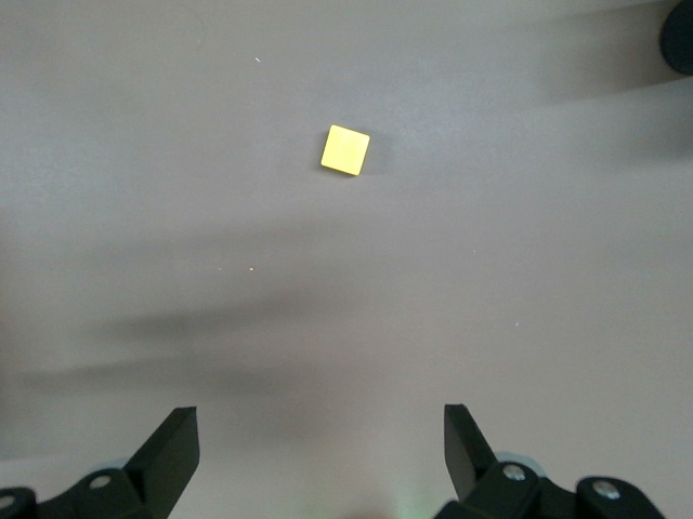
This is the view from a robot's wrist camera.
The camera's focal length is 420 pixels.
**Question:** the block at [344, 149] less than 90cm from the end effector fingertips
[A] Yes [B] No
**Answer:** A

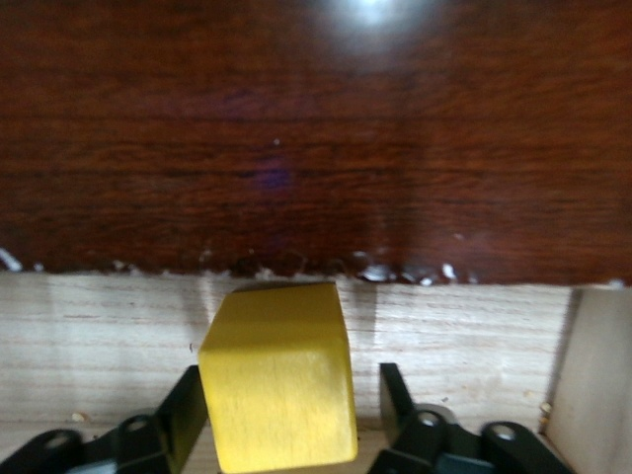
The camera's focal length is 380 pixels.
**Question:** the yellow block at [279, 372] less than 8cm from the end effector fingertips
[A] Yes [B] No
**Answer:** A

